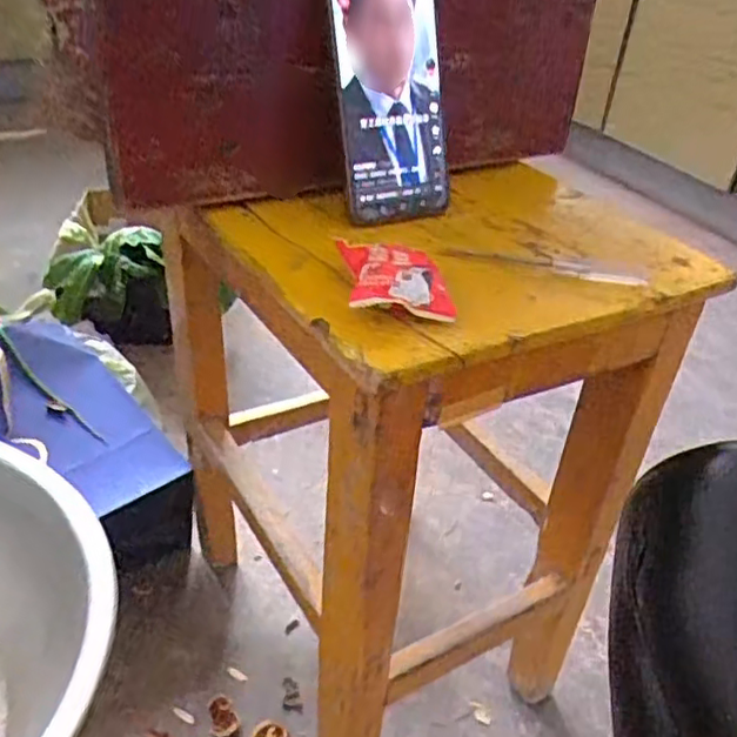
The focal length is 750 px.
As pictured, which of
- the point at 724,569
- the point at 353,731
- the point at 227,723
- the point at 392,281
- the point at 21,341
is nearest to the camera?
the point at 392,281

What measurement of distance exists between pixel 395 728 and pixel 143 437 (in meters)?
0.394

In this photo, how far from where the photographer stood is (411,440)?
393 millimetres

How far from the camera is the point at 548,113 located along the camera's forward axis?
61.2cm

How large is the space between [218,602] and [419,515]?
300mm

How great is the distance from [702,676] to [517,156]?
425mm

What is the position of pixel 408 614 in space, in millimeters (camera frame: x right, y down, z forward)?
(45, 276, 833)

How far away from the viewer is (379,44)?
46.0 centimetres

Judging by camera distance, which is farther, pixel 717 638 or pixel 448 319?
pixel 717 638

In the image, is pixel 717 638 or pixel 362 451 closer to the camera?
pixel 362 451

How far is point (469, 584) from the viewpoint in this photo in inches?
34.84

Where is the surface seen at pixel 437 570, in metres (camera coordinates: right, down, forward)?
(0.084, 0.244, 0.895)

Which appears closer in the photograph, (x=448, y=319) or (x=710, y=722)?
(x=448, y=319)

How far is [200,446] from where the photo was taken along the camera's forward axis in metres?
0.728

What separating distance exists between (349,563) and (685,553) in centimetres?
20.1

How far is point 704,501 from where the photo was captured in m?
0.425

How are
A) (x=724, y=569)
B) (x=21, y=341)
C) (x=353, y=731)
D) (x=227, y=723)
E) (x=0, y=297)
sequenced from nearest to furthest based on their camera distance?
(x=724, y=569) → (x=353, y=731) → (x=227, y=723) → (x=21, y=341) → (x=0, y=297)

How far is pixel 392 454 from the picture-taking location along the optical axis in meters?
0.389

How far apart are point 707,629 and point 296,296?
1.048 feet

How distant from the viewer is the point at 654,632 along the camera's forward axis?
1.488 ft

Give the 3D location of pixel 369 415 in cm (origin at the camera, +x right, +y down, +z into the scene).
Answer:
(0.1, 2.4, 37.8)

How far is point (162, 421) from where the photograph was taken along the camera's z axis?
43.34 inches

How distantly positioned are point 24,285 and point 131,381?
545mm
